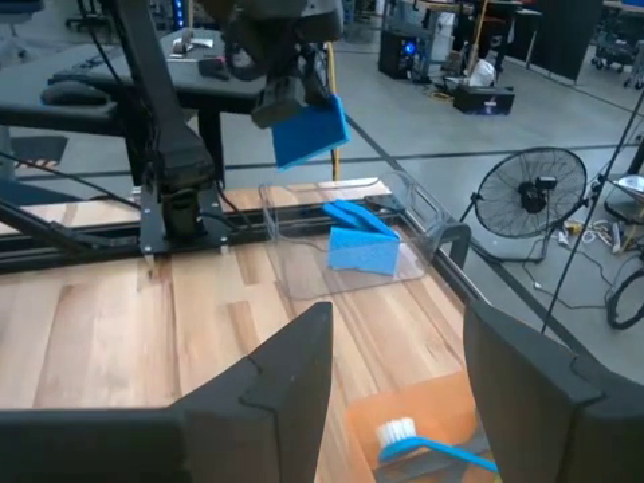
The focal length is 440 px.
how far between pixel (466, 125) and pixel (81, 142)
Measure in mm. They're about 3011mm apart.
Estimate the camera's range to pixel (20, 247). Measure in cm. Pixel (20, 247) sits about 64.5cm away.
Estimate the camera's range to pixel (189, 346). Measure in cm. Its depth is about 53.1cm.
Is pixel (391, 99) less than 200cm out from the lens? no
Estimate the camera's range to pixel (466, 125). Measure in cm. Close to 382.2cm.
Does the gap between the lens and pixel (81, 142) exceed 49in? yes
